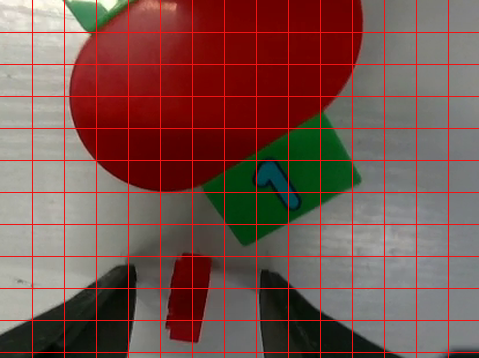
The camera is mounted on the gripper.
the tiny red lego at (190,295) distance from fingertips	0.9 cm
